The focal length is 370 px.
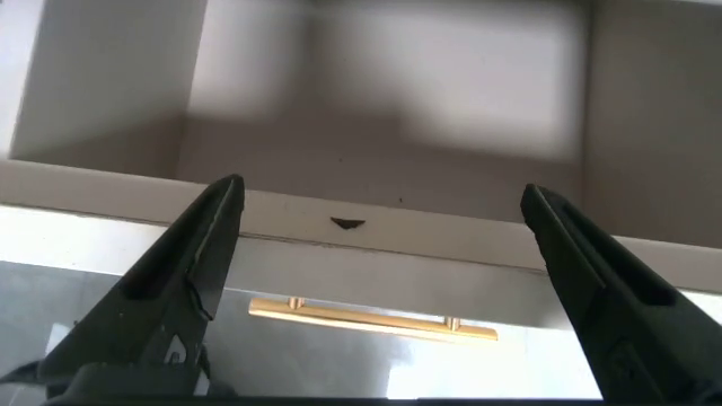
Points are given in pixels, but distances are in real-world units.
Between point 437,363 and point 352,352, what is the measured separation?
0.141 metres

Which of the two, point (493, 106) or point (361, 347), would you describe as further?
point (361, 347)

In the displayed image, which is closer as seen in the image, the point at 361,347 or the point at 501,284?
the point at 501,284

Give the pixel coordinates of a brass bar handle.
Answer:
(372, 319)

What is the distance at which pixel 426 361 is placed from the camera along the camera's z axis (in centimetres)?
60.6

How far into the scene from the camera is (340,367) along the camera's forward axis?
1.987 feet

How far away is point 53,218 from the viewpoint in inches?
4.71

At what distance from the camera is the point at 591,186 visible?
27.3 cm

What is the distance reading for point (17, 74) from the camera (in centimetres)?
14.9

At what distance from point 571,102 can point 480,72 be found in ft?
0.246

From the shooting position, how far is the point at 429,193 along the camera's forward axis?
10.84 inches

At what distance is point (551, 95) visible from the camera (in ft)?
0.931

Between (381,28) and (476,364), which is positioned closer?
(381,28)

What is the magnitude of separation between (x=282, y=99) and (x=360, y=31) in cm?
8.0

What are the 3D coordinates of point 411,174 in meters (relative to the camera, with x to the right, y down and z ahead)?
(0.039, -0.021, 0.277)

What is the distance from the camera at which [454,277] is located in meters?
0.124

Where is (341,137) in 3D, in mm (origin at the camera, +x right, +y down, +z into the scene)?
(-13, -49, 279)

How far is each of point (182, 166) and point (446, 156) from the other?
0.643 ft
